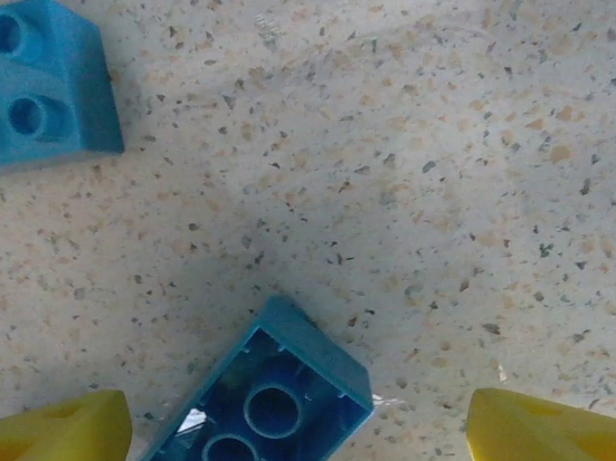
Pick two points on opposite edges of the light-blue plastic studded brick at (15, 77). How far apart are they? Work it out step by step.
Actual size ≈ 3.0 cm
Edge pixels: (5, 6), (28, 162)
Apparent size = √((28 - 5)² + (162 - 6)²) = 158 px
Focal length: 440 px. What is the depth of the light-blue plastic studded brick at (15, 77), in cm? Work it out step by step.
Depth = focal length × actual size / apparent size = 440 × 3.0 / 158 = 8.4 cm
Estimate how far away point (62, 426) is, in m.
0.073
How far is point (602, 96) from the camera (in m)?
0.098
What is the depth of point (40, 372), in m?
0.125
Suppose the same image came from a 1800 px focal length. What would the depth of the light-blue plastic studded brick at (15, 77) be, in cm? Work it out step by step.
Depth = focal length × actual size / apparent size = 1800 × 3.0 / 158 = 34.2 cm
